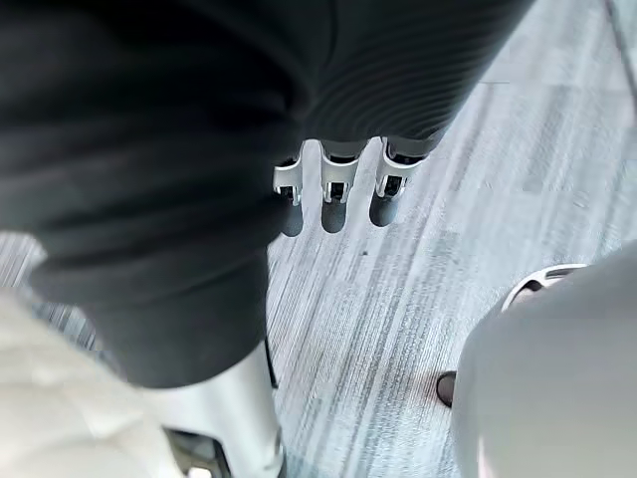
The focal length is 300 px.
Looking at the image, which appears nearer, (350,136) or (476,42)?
(476,42)

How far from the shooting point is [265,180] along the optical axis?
0.07 m

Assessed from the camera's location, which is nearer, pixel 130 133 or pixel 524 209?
pixel 130 133

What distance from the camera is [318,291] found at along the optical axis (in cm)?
67.6

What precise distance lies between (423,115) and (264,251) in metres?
0.06

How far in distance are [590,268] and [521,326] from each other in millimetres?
30

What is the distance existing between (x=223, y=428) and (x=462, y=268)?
2.043 feet

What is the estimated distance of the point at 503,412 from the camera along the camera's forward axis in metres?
0.10

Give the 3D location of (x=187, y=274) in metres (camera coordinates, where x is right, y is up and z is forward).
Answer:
(-0.026, -0.005, 0.064)

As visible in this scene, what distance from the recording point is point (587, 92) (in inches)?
23.17

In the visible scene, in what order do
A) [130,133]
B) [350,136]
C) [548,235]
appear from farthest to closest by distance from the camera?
[548,235] > [350,136] > [130,133]

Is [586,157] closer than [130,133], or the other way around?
[130,133]

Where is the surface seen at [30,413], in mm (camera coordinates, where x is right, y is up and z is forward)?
(-446, -259, 466)

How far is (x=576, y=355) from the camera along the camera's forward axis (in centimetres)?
8.7

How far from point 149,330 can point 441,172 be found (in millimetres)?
668

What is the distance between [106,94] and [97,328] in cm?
4.9

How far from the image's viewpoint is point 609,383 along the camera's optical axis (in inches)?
4.26

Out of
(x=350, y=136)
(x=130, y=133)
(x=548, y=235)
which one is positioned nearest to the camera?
(x=130, y=133)

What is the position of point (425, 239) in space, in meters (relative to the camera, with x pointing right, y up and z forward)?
(0.241, 0.024, 0.629)

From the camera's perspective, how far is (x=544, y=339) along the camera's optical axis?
96 millimetres

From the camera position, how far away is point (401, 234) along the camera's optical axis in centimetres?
64.2

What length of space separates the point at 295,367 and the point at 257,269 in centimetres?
65.3

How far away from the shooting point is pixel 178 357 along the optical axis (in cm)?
7.1
